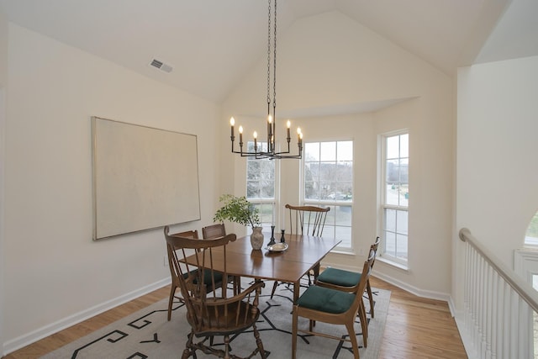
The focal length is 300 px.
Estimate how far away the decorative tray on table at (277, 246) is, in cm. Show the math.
Edge pixels: (267, 247), (288, 246)
Physical size ≈ 20.2 cm
Apparent size = √((288 - 267)² + (247 - 246)²) = 21 px
Depth = focal length × physical size / apparent size = 300 × 20.2 / 21 = 288.6 cm
